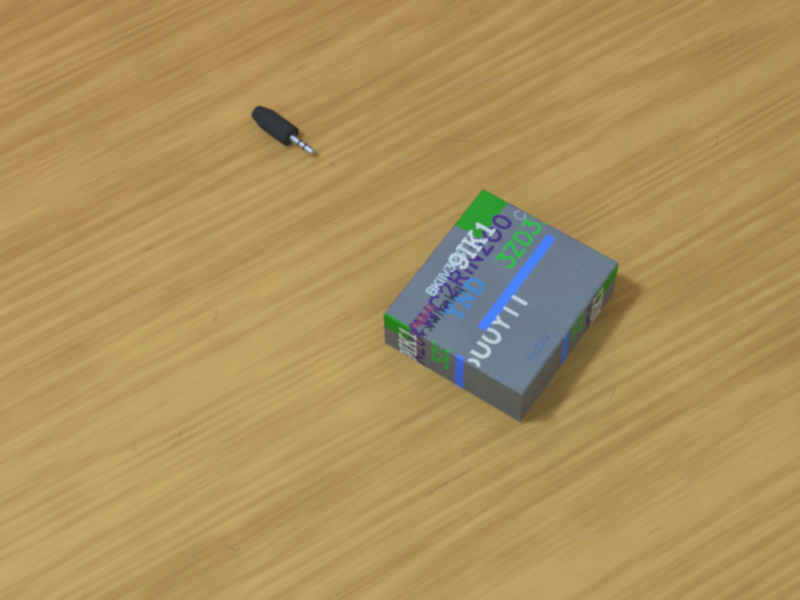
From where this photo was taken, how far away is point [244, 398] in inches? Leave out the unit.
30.2
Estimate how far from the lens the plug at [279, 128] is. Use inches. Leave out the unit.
32.6
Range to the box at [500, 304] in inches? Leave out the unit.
29.8
